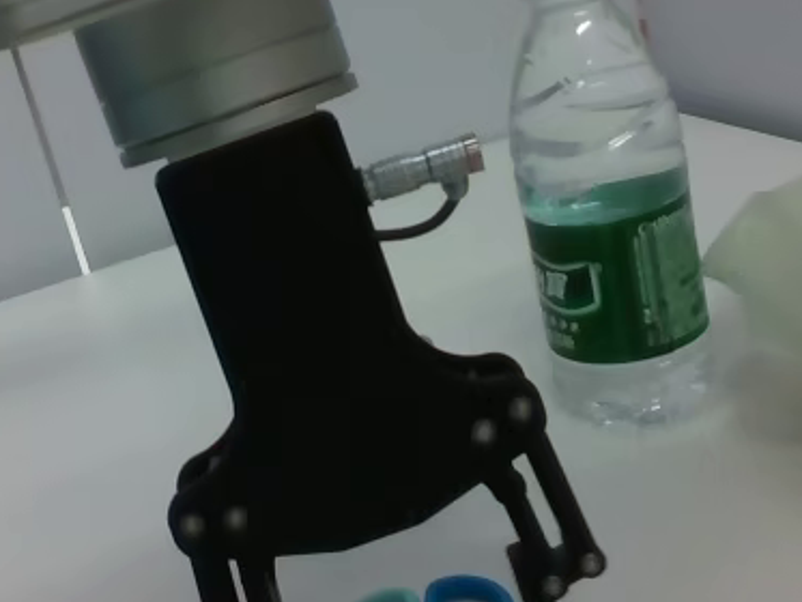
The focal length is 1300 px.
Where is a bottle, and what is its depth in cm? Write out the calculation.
Location: (600, 170)
Edges: (518, 189), (683, 161)
Apparent span = √((683 - 518)² + (189 - 161)²) = 167 px
Physical span ≈ 5.7 cm
Depth = focal length · physical span / apparent span = 1300 · 5.7 / 167 = 44.4 cm
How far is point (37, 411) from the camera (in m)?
0.61
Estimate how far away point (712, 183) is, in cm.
70.1
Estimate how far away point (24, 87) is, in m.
0.78
